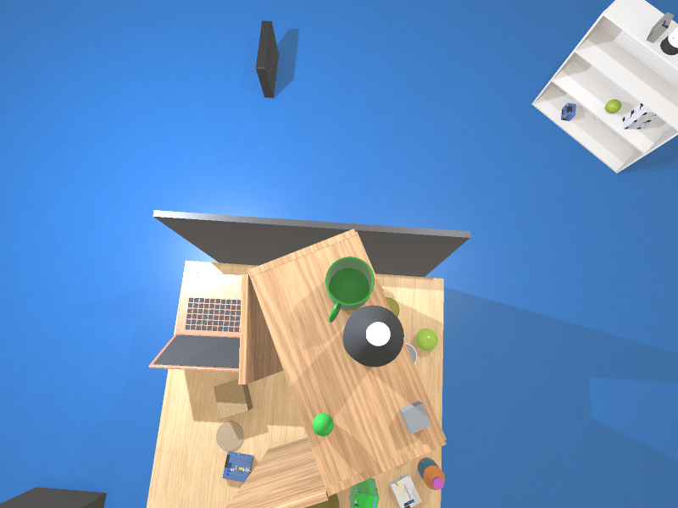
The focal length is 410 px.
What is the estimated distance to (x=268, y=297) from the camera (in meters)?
0.844

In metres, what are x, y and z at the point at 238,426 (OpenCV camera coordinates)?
(-0.332, 0.571, 1.364)

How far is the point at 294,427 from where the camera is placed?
136.6 centimetres

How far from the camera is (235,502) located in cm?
86.8

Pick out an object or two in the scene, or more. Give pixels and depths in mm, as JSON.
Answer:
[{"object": "bottle", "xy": [430, 473], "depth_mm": 1213}, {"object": "laptop", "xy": [205, 325], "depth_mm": 1430}, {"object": "box", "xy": [232, 399], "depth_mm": 1316}]

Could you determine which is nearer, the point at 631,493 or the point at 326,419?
the point at 326,419

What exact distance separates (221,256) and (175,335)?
0.462m

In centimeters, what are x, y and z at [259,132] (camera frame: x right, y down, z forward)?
(-43.7, -67.0, 227.1)

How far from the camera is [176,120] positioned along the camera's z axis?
7.513 ft

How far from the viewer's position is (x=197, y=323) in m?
1.432

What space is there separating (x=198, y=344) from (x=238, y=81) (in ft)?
5.299

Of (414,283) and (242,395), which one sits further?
(414,283)

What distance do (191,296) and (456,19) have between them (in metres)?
2.187

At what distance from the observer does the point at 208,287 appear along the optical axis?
4.791 ft

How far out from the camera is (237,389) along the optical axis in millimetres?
1323

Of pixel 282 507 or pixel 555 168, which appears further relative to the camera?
pixel 555 168

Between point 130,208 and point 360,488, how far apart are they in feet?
5.832

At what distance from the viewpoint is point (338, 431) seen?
0.786 metres
